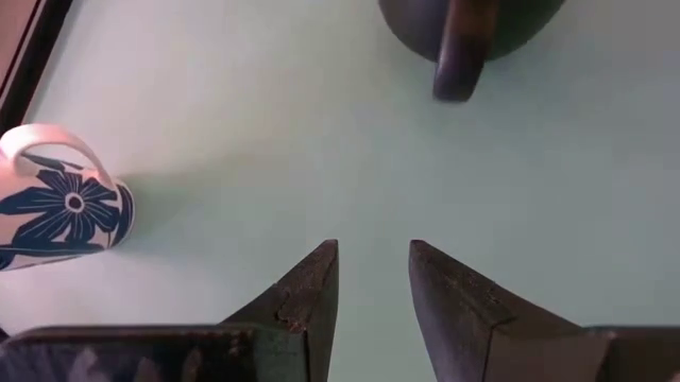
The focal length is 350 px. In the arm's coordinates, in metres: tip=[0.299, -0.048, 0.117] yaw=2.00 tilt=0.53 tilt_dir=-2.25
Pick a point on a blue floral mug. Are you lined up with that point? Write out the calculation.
Blue floral mug: at (67, 206)
Spot straight below the gripper: (406, 245)
Offset right in the image ≈ -0.226 m
Offset up in the image ≈ 0.027 m
Image right, in the arm's axes = (cos(yaw), sin(yaw)) = (cos(2.00), sin(2.00)) = (-0.416, 0.909)
Image up, in the arm's axes = (-sin(yaw), cos(yaw)) = (-0.909, -0.416)
Move = offset right × image right + offset up × image up = -0.226 × (-0.416, 0.909) + 0.027 × (-0.909, -0.416) = (0.069, -0.217) m
Target = tip + move = (0.299, -0.048) + (0.069, -0.217) = (0.368, -0.265) m
Distance to move = √(0.069² + (-0.217)²) = 0.228 m
Lined up (within 0.02 m)? 0.228 ≥ 0.02, so no
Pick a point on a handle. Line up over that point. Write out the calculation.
Handle: at (29, 136)
Spot straight below the gripper: (406, 245)
Offset right in the image ≈ -0.217 m
Offset up in the image ≈ 0.066 m
Image right, in the arm's axes = (cos(yaw), sin(yaw)) = (cos(2.00), sin(2.00)) = (-0.416, 0.909)
Image up, in the arm's axes = (-sin(yaw), cos(yaw)) = (-0.909, -0.416)
Move = offset right × image right + offset up × image up = -0.217 × (-0.416, 0.909) + 0.066 × (-0.909, -0.416) = (0.030, -0.225) m
Target = tip + move = (0.299, -0.048) + (0.030, -0.225) = (0.329, -0.273) m
Distance to move = √(0.030² + (-0.225)²) = 0.227 m
Lined up before the move (within 0.02 m)? 0.227 ≥ 0.02, so no
